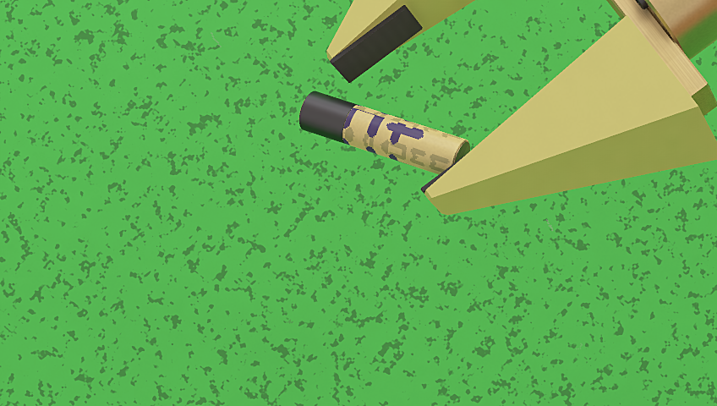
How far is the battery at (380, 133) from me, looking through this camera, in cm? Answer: 62.2 cm.
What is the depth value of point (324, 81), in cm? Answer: 83.4 cm.
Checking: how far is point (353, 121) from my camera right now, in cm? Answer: 62.5 cm.
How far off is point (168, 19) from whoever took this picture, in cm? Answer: 83.7 cm.
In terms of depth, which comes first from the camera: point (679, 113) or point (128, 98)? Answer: Point (679, 113).
